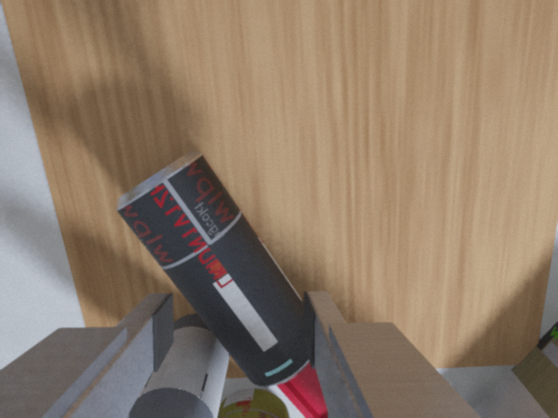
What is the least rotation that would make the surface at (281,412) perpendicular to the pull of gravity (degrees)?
79°
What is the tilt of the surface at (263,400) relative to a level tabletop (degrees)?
80°
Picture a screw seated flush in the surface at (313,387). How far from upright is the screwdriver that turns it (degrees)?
0°
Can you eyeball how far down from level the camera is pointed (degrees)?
72°
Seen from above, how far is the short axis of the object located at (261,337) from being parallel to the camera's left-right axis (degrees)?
34°
